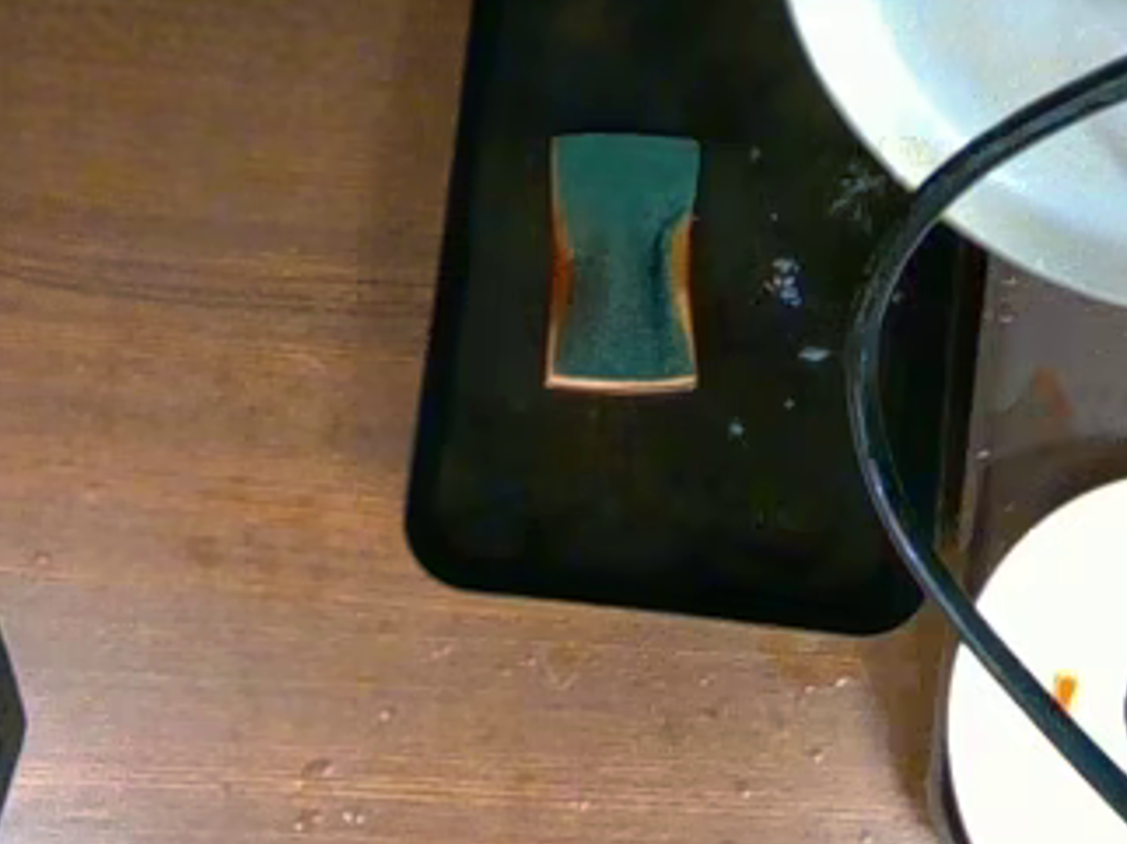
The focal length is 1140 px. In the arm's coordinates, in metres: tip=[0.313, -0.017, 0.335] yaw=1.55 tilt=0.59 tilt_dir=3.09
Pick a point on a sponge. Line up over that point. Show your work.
Sponge: pixel (624, 176)
Going straight down, the gripper lands at: (565, 467)
Offset right in the picture ≈ 0.020 m
Offset up in the picture ≈ 0.108 m
Picture right, in the arm's axes = (cos(yaw), sin(yaw)) = (cos(1.55), sin(1.55)) = (0.021, 1.000)
Picture up, in the arm's axes = (-sin(yaw), cos(yaw)) = (-1.000, 0.021)
Move = offset right × picture right + offset up × picture up = 0.020 × (0.021, 1.000) + 0.108 × (-1.000, 0.021) = (-0.108, 0.022) m
New position = tip + move = (0.313, -0.017) + (-0.108, 0.022) = (0.205, 0.005) m
Distance to move = √((-0.108)² + 0.022²) = 0.110 m
Lined up to begin with (within 0.02 m)? 0.110 ≥ 0.02, so no
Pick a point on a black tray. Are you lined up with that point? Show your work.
Black tray: pixel (677, 502)
Going straight down, the gripper lands at: (565, 467)
Offset right in the picture ≈ 0.043 m
Offset up in the picture ≈ -0.012 m
Picture right, in the arm's axes = (cos(yaw), sin(yaw)) = (cos(1.55), sin(1.55)) = (0.021, 1.000)
Picture up, in the arm's axes = (-sin(yaw), cos(yaw)) = (-1.000, 0.021)
Move = offset right × picture right + offset up × picture up = 0.043 × (0.021, 1.000) + (-0.012) × (-1.000, 0.021) = (0.013, 0.043) m
New position = tip + move = (0.313, -0.017) + (0.013, 0.043) = (0.326, 0.026) m
Distance to move = √(0.013² + 0.043²) = 0.045 m
Lined up (within 0.02 m)? 0.045 ≥ 0.02, so no
